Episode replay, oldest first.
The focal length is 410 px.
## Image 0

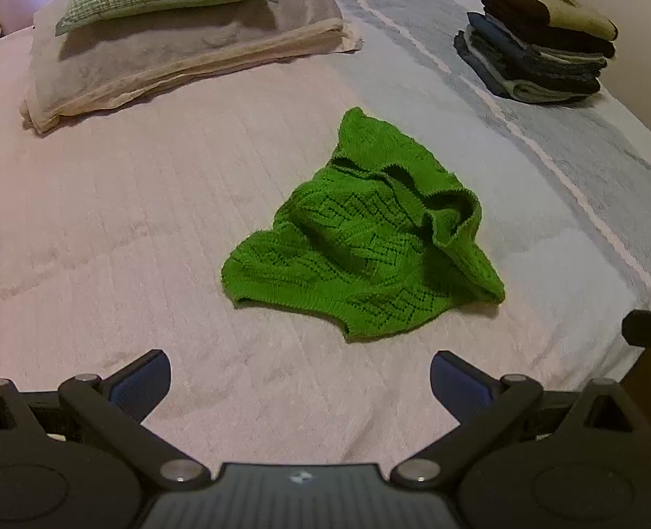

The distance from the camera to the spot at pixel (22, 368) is 34.2 cm.
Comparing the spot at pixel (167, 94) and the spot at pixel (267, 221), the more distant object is the spot at pixel (167, 94).
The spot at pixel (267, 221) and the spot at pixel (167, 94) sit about 33.1 cm from each other.
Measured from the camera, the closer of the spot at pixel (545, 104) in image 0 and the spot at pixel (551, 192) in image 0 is the spot at pixel (551, 192) in image 0.
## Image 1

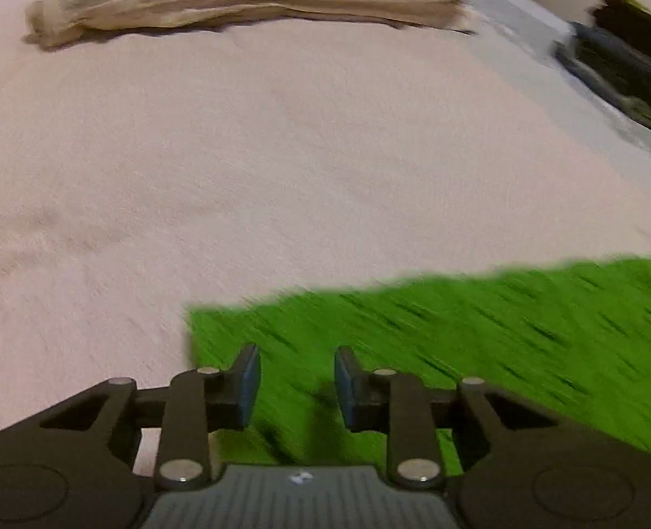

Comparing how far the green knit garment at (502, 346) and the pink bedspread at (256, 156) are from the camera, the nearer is the green knit garment.
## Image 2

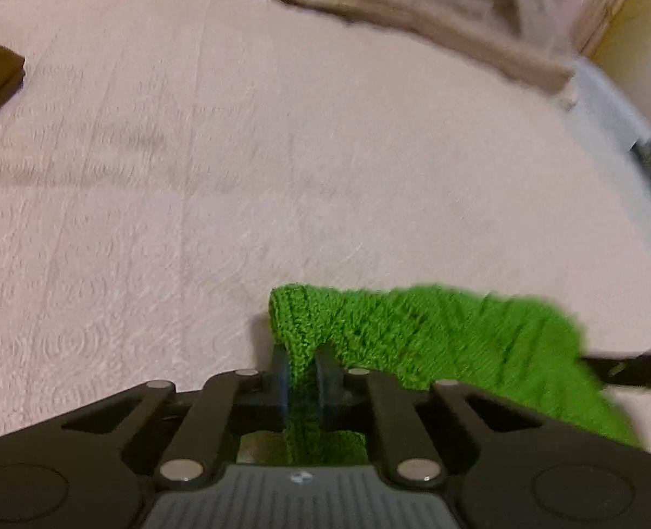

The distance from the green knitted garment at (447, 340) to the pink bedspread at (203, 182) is 15.9 cm.
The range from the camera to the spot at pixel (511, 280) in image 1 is 24.5 cm.
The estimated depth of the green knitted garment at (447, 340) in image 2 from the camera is 18.6 cm.
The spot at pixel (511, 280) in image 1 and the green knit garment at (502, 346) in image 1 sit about 5.4 cm from each other.
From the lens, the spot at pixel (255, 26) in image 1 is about 48.9 cm away.
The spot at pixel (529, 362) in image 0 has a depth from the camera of 38.4 cm.
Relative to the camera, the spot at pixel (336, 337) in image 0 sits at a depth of 39.5 cm.
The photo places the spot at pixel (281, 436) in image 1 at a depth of 15.7 cm.
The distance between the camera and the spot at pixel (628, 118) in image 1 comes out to 63.3 cm.
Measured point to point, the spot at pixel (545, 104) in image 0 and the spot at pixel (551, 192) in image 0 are 26.6 cm apart.
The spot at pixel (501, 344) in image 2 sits 19.6 cm from the camera.
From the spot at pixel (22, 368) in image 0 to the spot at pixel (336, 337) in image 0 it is 34.8 cm.
